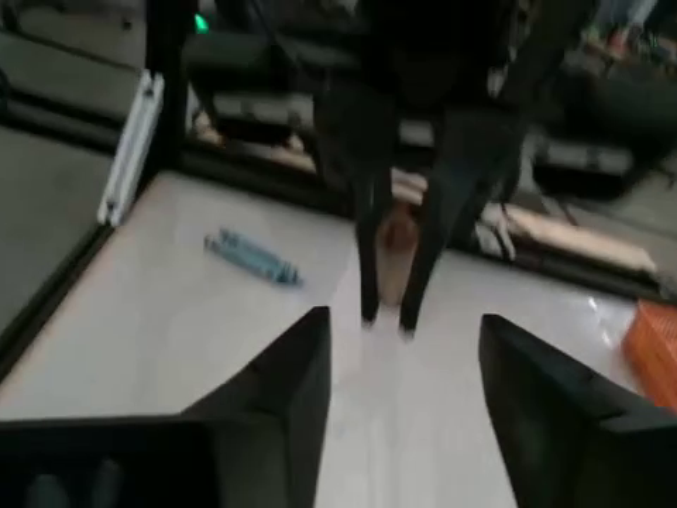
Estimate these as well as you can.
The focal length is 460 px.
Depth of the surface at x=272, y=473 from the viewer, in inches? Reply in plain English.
The camera is 2.4 inches from the surface at x=272, y=473.

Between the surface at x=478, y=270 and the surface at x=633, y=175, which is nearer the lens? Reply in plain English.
Should be the surface at x=633, y=175.

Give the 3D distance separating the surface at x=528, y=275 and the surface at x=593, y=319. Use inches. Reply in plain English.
Around 3.9 inches, point to point.

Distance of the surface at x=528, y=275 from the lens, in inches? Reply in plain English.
Depth: 23.8 inches.

